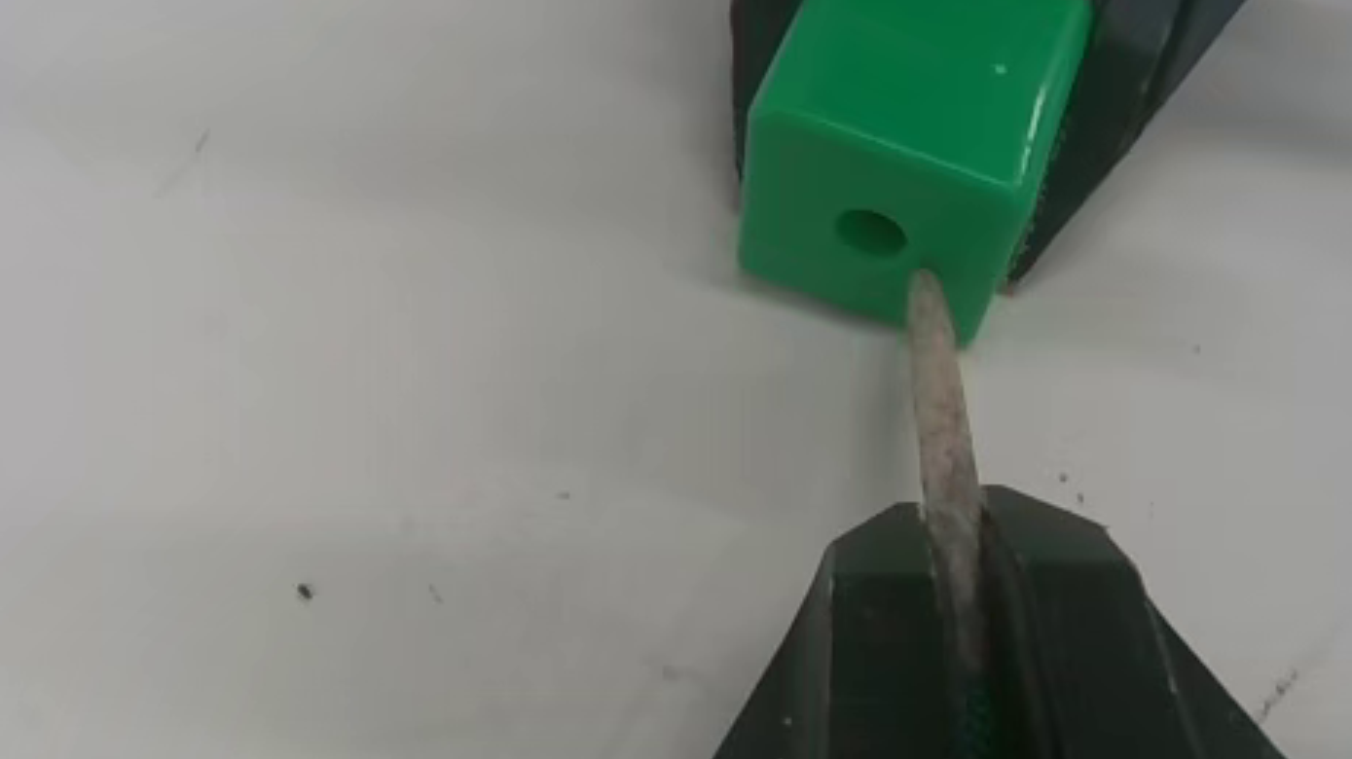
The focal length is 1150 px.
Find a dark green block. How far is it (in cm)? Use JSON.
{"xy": [918, 129], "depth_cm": 11.3}
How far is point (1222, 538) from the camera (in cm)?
12.5
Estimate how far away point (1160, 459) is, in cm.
12.9
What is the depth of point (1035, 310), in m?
0.137
